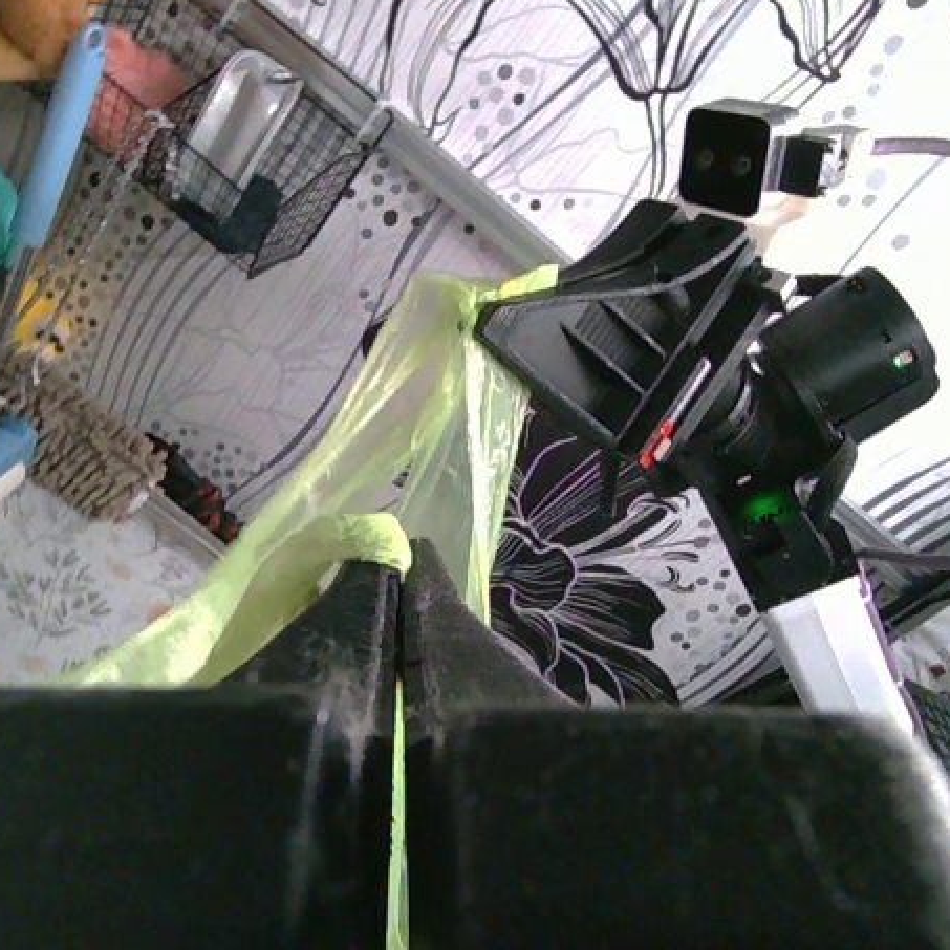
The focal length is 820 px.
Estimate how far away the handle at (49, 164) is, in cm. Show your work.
Real size: about 15.5 cm
Edge pixels: (23, 245), (97, 24)
Size in pixels = sqrt((97 - 23)^2 + (245 - 24)^2) = 233 px
Depth = focal length * real size / size in pixels = 820 * 15.5 / 233 = 54.5 cm
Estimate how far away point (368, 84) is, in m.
0.739
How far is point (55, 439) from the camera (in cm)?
78.3
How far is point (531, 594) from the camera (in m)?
0.913
